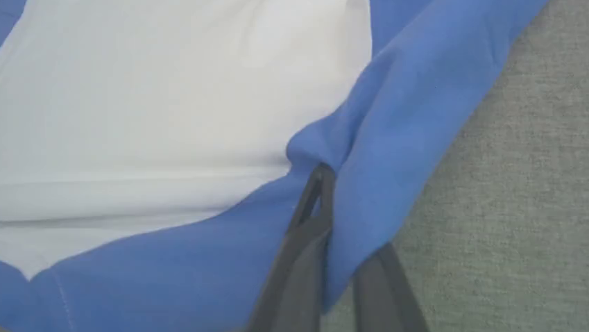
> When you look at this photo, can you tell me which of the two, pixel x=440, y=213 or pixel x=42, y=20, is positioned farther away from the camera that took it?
pixel x=42, y=20
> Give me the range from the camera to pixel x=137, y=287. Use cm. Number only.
15
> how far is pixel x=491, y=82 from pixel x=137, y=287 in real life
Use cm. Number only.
17
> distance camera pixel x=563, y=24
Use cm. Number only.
14
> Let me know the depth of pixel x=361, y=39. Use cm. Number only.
17
